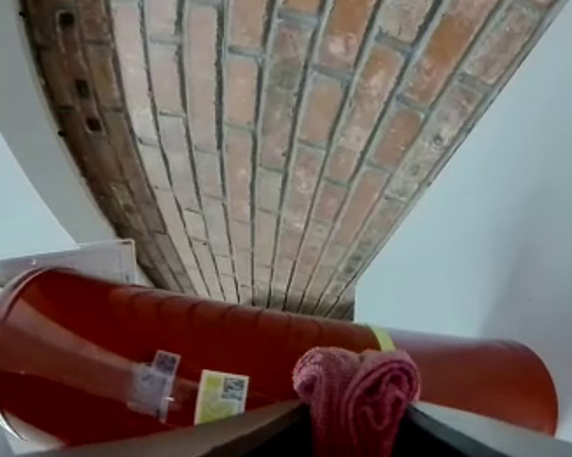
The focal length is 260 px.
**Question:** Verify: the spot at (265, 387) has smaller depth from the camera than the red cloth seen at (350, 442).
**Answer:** No.

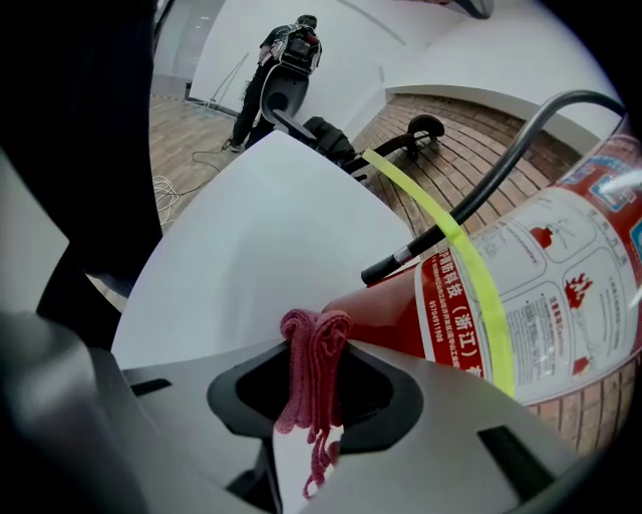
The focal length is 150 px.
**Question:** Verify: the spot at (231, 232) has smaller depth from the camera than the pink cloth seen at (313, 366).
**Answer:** No.

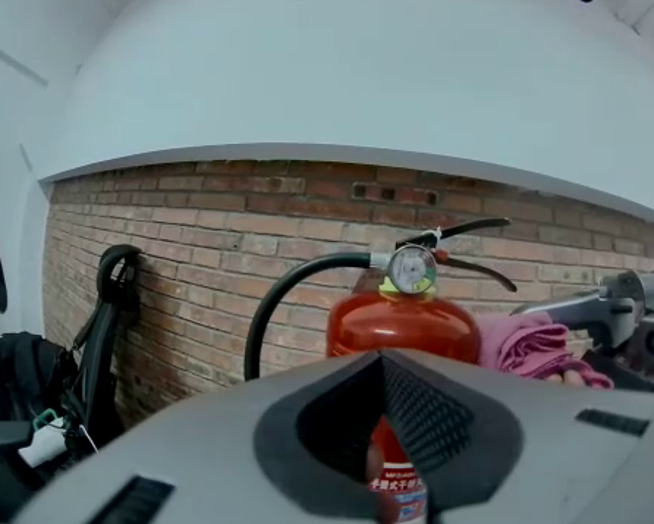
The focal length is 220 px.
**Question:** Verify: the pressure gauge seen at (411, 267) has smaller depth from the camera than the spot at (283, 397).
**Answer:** No.

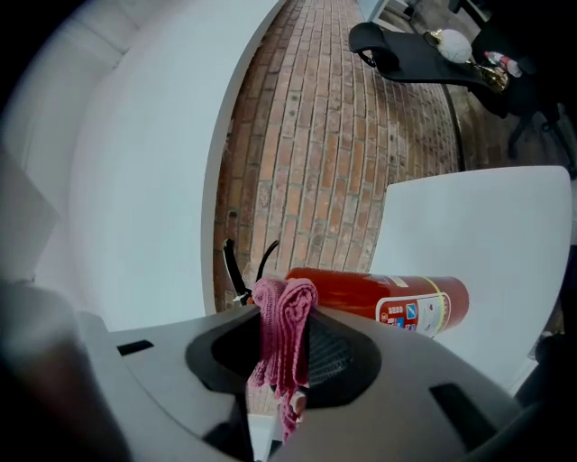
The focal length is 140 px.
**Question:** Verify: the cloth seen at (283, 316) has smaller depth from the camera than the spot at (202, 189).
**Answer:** Yes.

